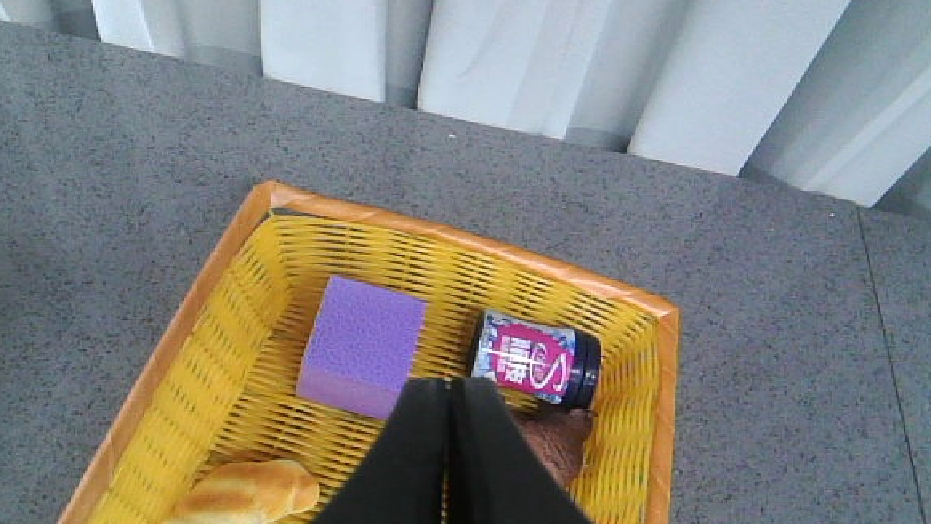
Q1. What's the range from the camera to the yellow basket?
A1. Roughly 46.0 centimetres.

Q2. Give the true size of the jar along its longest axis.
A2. Roughly 8.0 centimetres.

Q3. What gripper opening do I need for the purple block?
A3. Roughly 5.7 centimetres.

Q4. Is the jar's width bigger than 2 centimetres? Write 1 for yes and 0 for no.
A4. 1

